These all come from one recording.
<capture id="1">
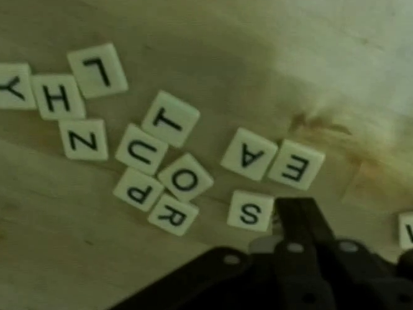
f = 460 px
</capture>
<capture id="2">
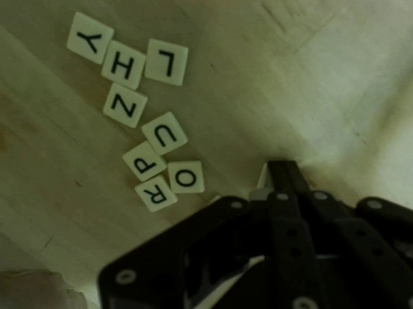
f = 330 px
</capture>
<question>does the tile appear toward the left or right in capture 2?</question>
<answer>left</answer>
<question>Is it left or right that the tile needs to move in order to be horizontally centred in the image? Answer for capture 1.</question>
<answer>right</answer>
